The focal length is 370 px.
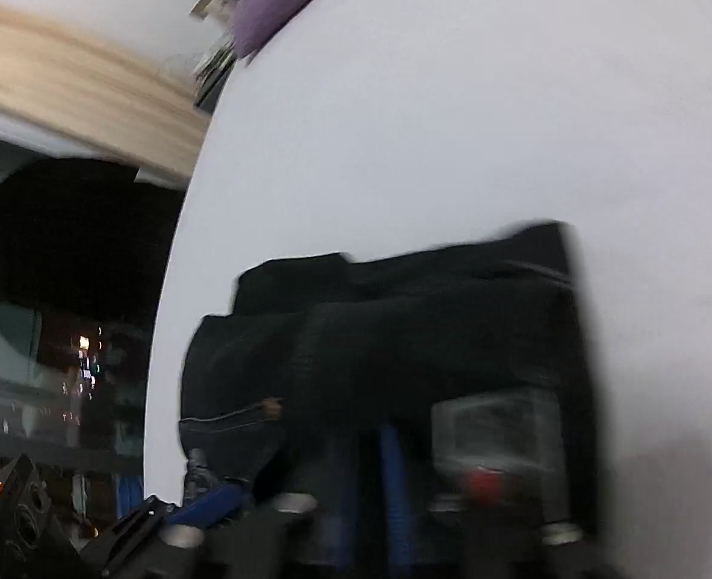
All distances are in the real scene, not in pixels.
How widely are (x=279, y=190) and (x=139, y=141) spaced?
1.510m

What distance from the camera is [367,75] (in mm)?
259

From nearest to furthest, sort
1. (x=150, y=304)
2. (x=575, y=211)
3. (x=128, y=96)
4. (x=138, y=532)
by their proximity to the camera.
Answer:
(x=138, y=532) → (x=575, y=211) → (x=150, y=304) → (x=128, y=96)

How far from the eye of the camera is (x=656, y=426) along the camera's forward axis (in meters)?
0.070

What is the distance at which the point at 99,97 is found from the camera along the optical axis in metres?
1.235

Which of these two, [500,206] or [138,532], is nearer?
[138,532]

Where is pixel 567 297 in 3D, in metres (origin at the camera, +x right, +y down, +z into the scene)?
(0.065, 0.001, 0.101)

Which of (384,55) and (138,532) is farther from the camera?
(384,55)

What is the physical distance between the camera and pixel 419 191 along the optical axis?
6.58 inches

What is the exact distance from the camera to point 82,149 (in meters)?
1.194

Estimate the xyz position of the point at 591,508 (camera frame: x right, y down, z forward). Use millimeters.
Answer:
(67, 59, 75)

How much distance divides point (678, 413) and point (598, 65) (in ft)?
0.475

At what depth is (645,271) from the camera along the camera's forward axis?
0.085 metres

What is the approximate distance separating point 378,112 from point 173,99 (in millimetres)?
1812

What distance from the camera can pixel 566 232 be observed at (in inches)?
4.31

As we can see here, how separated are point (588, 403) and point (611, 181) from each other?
0.075m

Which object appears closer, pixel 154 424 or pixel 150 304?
pixel 154 424

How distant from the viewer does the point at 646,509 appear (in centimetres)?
6.4

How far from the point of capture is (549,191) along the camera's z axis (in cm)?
11.8

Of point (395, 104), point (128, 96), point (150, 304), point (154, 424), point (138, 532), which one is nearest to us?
point (138, 532)

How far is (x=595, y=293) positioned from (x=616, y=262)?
0.012 meters

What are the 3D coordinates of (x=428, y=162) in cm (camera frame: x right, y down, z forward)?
(3.4, -6.2, 17.0)

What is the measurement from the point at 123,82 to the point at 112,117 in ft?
0.863
